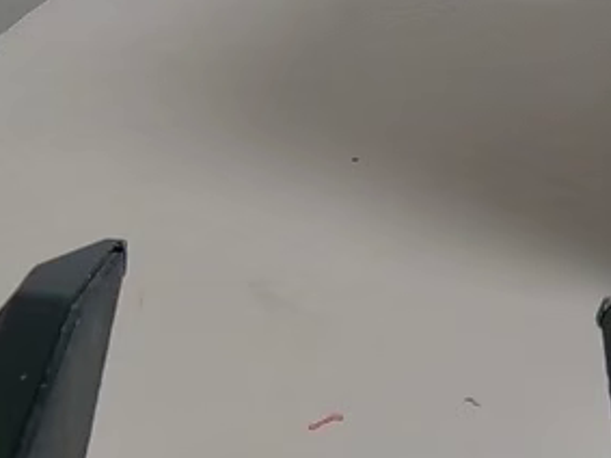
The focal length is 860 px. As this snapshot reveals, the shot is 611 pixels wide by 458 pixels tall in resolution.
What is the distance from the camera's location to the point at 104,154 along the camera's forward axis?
33.1 centimetres

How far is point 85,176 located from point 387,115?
0.117m

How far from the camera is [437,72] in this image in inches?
14.04

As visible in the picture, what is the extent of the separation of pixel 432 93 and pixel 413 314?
0.129 m

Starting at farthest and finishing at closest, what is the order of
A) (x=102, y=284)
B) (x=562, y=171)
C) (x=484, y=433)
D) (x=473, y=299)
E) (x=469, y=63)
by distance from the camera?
(x=469, y=63), (x=562, y=171), (x=473, y=299), (x=484, y=433), (x=102, y=284)

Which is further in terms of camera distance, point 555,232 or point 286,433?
point 555,232

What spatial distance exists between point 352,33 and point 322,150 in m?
0.105

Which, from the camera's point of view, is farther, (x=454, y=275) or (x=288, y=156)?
(x=288, y=156)

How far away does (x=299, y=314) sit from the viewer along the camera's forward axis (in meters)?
0.246

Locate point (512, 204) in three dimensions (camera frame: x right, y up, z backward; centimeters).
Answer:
(6.7, 0.8, -27.4)

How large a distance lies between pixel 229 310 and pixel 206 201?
5.8 cm

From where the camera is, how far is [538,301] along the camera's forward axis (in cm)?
23.8

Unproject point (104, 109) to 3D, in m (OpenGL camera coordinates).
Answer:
(-0.085, 0.051, -0.363)

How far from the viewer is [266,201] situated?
29.2 cm

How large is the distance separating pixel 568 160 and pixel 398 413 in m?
0.126

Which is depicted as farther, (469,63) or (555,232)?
(469,63)

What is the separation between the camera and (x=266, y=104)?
0.349 metres

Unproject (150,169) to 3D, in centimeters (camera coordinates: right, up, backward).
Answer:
(-5.8, 2.2, -31.8)

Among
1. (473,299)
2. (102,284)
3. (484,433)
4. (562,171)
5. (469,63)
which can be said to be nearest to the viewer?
(102,284)

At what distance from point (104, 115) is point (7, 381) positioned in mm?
295

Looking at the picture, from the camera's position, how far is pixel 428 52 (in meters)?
0.371

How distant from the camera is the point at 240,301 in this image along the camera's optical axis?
0.831 ft

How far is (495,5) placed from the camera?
40.6 cm
